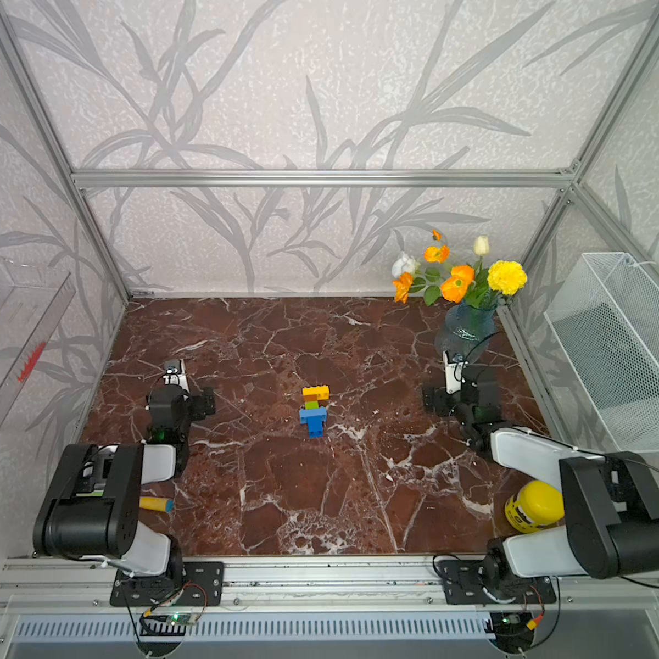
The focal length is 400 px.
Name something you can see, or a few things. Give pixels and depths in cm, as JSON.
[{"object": "yellow long lego brick", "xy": [320, 392], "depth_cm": 99.4}, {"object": "blue glass vase", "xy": [464, 331], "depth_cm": 99.4}, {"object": "orange yellow flower bouquet", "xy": [479, 285], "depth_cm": 88.9}, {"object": "aluminium frame crossbar", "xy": [463, 178], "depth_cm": 98.0}, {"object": "red object in tray", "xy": [36, 353], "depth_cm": 70.1}]
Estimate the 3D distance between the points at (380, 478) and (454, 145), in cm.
77.1
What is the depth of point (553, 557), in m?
0.547
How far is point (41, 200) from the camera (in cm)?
88.7
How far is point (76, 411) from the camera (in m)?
1.021
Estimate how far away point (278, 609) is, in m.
0.731
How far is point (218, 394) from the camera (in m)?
1.018
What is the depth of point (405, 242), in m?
1.141
